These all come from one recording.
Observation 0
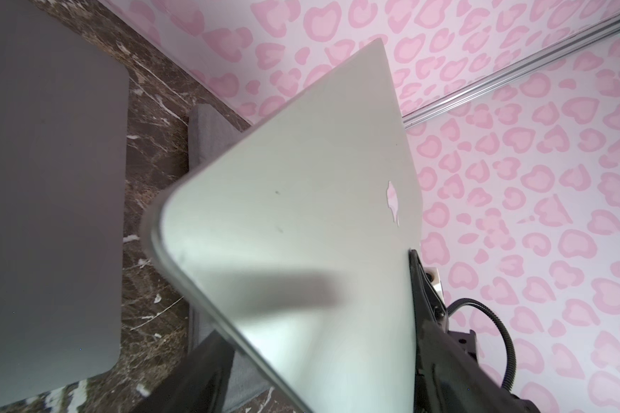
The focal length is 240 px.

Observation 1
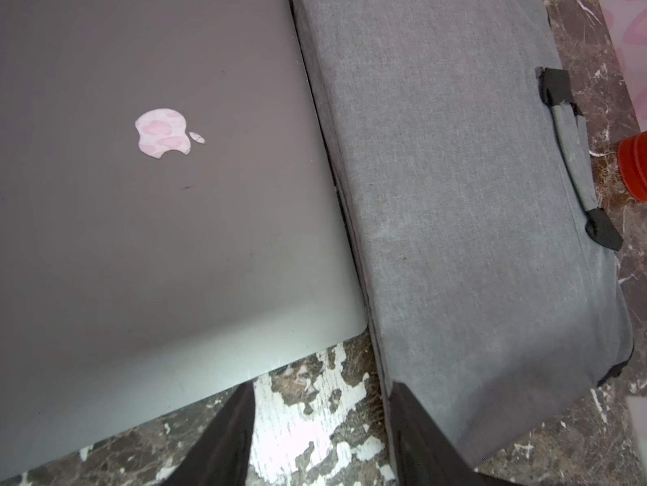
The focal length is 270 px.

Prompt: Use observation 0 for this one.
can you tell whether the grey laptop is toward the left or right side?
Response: Left.

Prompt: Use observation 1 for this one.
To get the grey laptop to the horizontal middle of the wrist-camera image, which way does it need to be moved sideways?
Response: Right.

